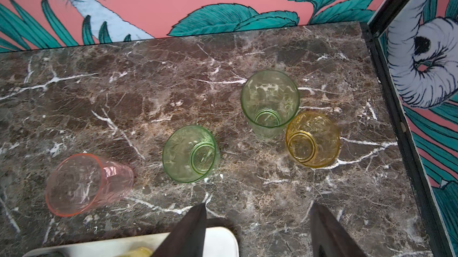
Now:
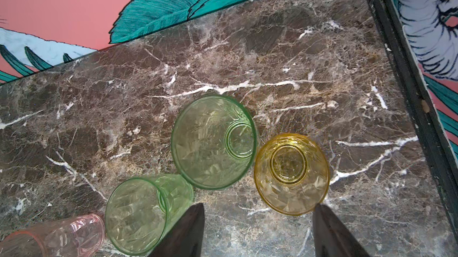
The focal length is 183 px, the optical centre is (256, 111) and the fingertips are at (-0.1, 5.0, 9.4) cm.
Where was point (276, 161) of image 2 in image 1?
[292, 144]
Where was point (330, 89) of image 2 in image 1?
[336, 99]
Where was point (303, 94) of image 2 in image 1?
[317, 99]
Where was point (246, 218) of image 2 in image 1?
[262, 186]
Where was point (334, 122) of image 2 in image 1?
[338, 122]
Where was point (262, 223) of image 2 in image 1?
[275, 191]
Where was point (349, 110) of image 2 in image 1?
[349, 116]
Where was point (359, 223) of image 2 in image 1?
[351, 201]
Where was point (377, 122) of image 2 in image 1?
[369, 127]
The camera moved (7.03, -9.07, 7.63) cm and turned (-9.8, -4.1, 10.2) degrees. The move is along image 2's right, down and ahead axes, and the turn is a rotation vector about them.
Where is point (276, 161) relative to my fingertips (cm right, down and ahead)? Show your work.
Match in image 1: (292, 144)
Lens distortion: small
Without the rotation = (292, 144) rotated by (9.8, 4.1, -10.2) degrees = (308, 105)
Shift in y = 105 − 161 = -56 px
Pixels from centre = 105 − 111 = -6 px
Depth = (focal length × move down − pixels from centre × move ahead) ÷ shift = (183 × (-9.07) − (-6) × 7.63) ÷ (-56) = (-1659.81 − (-45.78)) ÷ (-56) = -1614.03 ÷ (-56) = 28.8 cm
Right of the camera ≈ 3.1 cm
Down from the camera ≈ 7.4 cm
From the fingertips = (right, down, depth) − fingertips = (3.1, 7.4, 28.8) − (-0.1, 5.0, 9.4) = (3.2, 2.4, 19.4) cm
Would the fingertips close on that exact spot? no
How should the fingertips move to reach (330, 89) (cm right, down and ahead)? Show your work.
Match in image 1: (336, 99)
Lens distortion: small
Without the rotation = (336, 99) rotated by (9.8, 4.1, -10.2) degrees = (349, 50)
Shift in y = 50 − 89 = -39 px
Pixels from centre = 50 − 111 = -61 px
Depth = (focal length × move down − pixels from centre × move ahead) ÷ shift = (183 × (-9.07) − (-61) × 7.63) ÷ (-39) = (-1659.81 − (-465.43)) ÷ (-39) = -1194.38 ÷ (-39) = 30.6 cm
Right of the camera ≈ 12.3 cm
Down from the camera ≈ -3.5 cm
From the fingertips = (right, down, depth) − fingertips = (12.3, -3.5, 30.6) − (-0.1, 5.0, 9.4) = (12.4, -8.5, 21.2) cm
Would the fingertips close on that exact spot? no
